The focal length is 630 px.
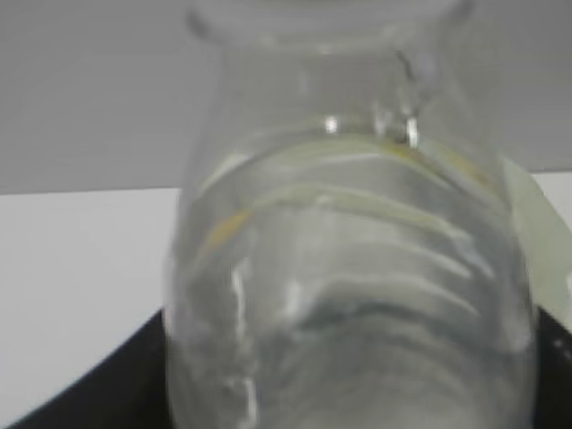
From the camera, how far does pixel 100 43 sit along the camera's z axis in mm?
434

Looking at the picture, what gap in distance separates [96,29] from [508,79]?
0.949ft

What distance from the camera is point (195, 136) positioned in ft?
1.633

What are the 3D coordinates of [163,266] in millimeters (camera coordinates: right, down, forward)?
(-89, 38, 480)

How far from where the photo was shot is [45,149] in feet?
1.677

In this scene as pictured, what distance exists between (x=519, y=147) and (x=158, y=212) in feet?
0.969

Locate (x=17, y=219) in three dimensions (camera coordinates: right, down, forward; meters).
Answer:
(-0.212, 0.003, 0.528)

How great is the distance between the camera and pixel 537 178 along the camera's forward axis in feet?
1.704

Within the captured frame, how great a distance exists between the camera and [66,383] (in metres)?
0.417

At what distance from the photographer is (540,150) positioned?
498 mm

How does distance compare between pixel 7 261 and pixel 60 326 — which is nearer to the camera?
pixel 60 326

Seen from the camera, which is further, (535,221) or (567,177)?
(567,177)

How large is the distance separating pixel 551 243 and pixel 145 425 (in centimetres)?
36.8

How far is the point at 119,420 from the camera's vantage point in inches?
3.24

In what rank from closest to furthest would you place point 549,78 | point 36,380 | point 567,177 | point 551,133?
point 36,380, point 549,78, point 551,133, point 567,177

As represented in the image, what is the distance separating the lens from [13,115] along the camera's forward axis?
1.597 feet

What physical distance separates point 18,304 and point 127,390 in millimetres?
412

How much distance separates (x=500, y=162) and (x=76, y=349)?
0.331 meters

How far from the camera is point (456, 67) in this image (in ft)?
1.460

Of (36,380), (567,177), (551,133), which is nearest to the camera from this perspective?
(36,380)

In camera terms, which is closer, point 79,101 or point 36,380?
point 36,380

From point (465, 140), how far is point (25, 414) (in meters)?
0.351

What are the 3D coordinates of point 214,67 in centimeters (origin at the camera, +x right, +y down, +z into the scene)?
(-5.0, -10.4, 44.9)
